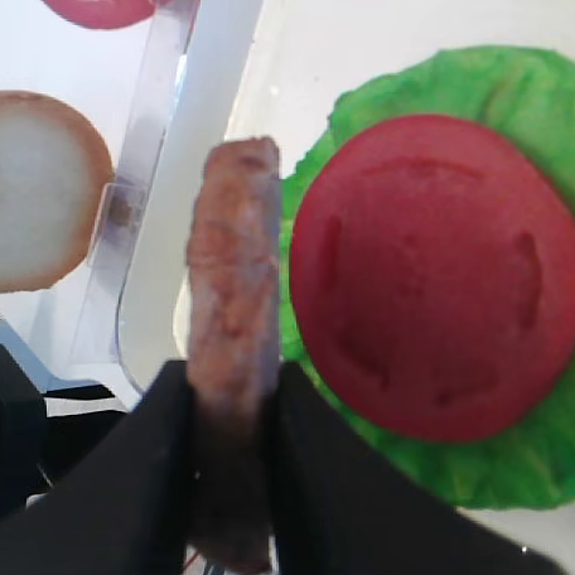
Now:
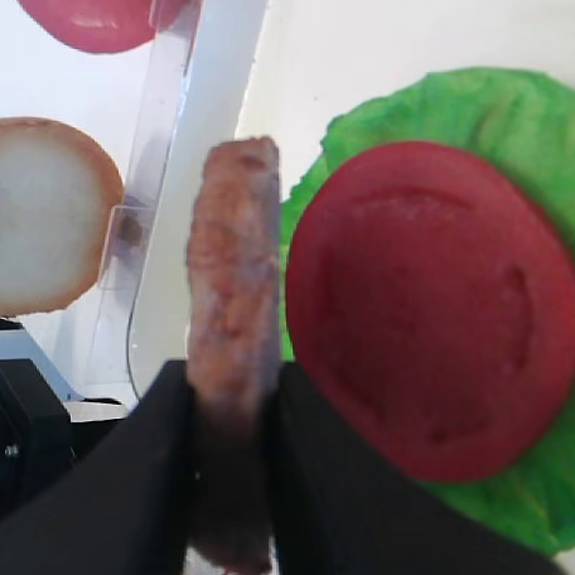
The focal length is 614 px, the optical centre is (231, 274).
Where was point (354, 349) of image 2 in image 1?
[360, 318]
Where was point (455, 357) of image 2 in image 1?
[463, 321]
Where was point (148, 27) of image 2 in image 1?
[147, 3]
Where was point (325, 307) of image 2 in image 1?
[331, 277]
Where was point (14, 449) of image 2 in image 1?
out of view
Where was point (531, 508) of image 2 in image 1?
[534, 464]
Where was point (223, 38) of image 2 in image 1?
[223, 17]
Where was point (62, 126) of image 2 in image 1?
[54, 102]
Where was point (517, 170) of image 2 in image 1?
[525, 143]
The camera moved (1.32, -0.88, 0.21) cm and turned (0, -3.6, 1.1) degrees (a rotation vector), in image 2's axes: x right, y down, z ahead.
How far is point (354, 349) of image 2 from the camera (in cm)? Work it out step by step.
In image 1: (360, 318)
Lens distortion: small
Without the rotation = (360, 318) rotated by (0, 3.6, -1.1) degrees = (402, 316)
Parallax in x = 402 − 354 = 48 px
Pixels from centre = 402 − 231 = 171 px
Depth = (focal length × move right − pixels from centre × move ahead) ÷ parallax = (614 × 1.32 − 171 × 0.21) ÷ 48 = (810.48 − 35.91) ÷ 48 = 774.57 ÷ 48 = 16.1 cm
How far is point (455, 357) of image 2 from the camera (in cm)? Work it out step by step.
In image 1: (463, 321)
Lens distortion: small
Without the rotation = (463, 321) rotated by (0, 3.6, -1.1) degrees = (509, 317)
Parallax in x = 509 − 455 = 54 px
Pixels from centre = 509 − 231 = 278 px
Depth = (focal length × move right − pixels from centre × move ahead) ÷ parallax = (614 × 1.32 − 278 × 0.21) ÷ 54 = (810.48 − 58.38) ÷ 54 = 752.1 ÷ 54 = 13.9 cm
